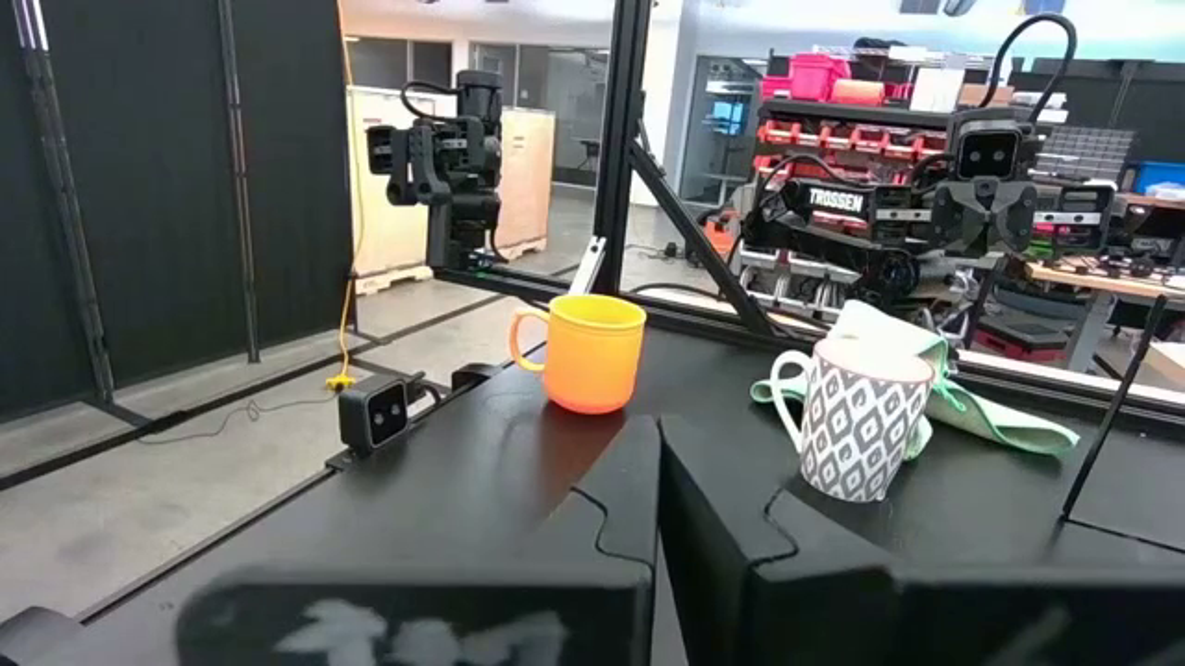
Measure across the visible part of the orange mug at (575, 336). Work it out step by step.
Physical span ~ 10.5 cm
Edge pixels: (564, 406), (583, 295)
Span in the image = sqrt((583 - 564)**2 + (406 - 295)**2) = 113 px
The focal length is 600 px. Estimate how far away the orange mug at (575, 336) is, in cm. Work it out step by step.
Depth = focal length * physical span / span in the image = 600 * 10.5 / 113 = 55.8 cm
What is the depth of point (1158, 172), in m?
3.310
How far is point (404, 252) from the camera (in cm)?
355.7
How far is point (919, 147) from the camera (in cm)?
220.7
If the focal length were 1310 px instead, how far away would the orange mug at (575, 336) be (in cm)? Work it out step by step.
Depth = focal length * physical span / span in the image = 1310 * 10.5 / 113 = 121.7 cm
